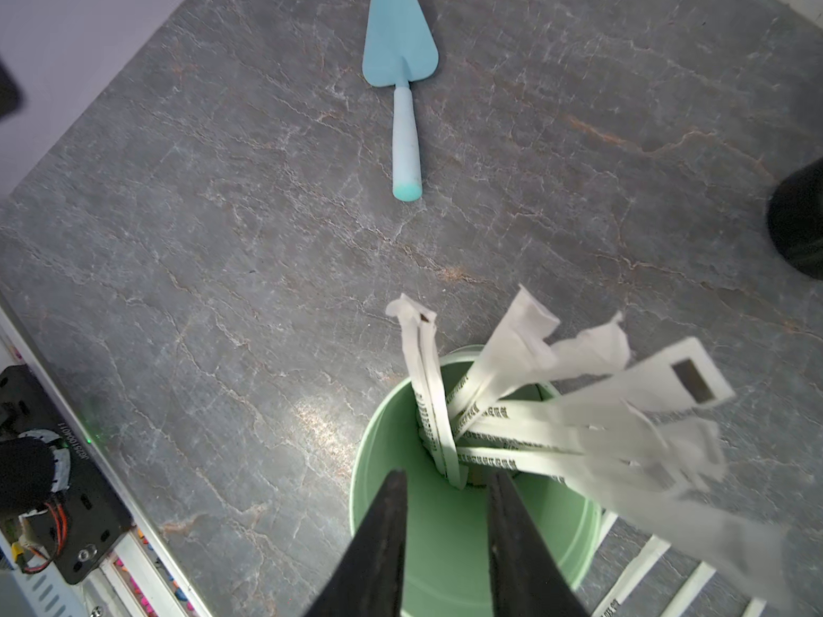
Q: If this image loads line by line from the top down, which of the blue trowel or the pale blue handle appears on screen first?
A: the blue trowel
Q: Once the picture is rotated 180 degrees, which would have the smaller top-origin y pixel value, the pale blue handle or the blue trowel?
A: the pale blue handle
